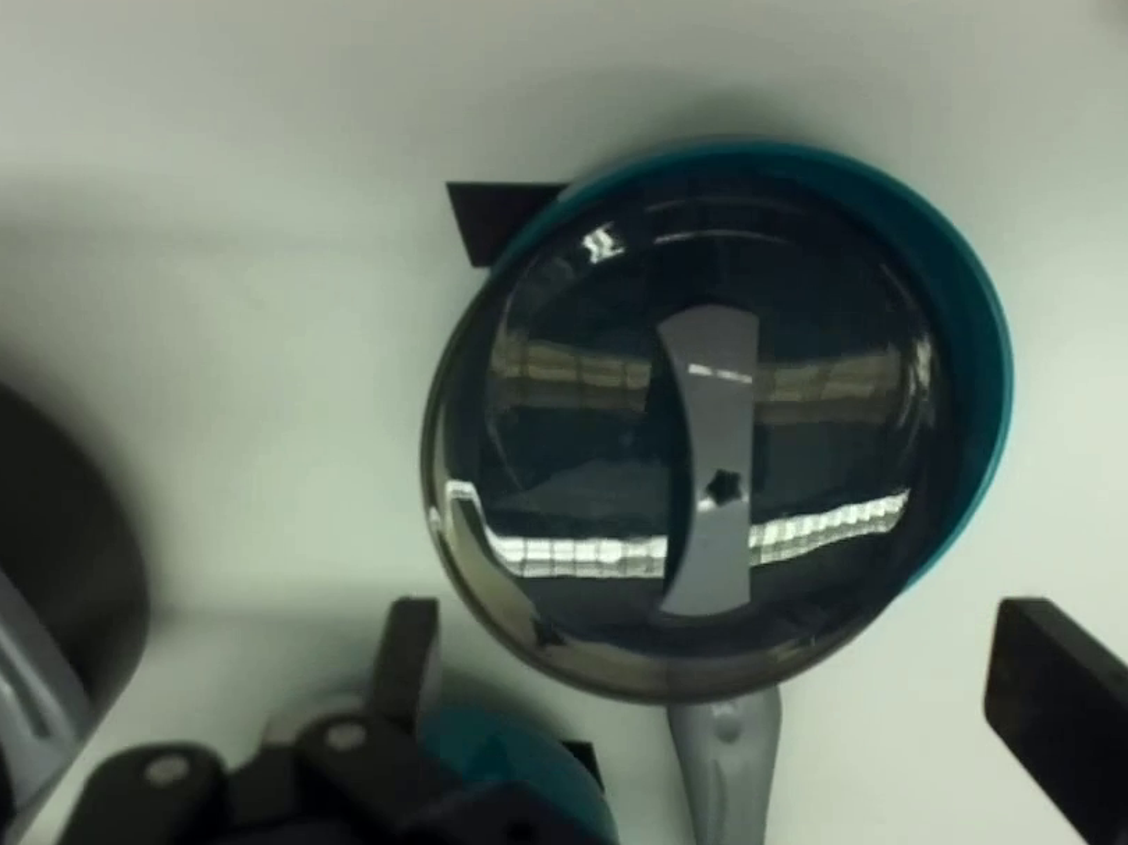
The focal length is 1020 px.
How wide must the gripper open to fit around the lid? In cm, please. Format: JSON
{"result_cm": 11.7}
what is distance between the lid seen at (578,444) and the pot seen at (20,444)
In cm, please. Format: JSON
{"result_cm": 11.8}
